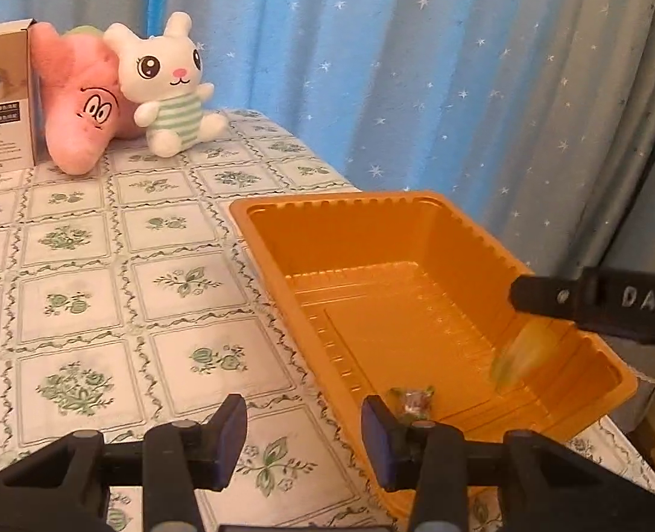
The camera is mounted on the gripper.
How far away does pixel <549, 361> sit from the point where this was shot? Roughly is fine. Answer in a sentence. The photo places pixel <549, 361> at a depth of 0.31 m.
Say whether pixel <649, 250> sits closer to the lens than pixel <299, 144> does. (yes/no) no
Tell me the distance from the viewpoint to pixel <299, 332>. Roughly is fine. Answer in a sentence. The photo places pixel <299, 332> at a depth of 0.24 m.
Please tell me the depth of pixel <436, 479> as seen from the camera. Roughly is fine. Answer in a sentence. Pixel <436, 479> sits 0.07 m from the camera.
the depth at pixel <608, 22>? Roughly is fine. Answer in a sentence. The photo places pixel <608, 22> at a depth of 0.78 m.
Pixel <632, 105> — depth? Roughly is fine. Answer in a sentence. Measured from the camera, pixel <632, 105> is 0.89 m away.
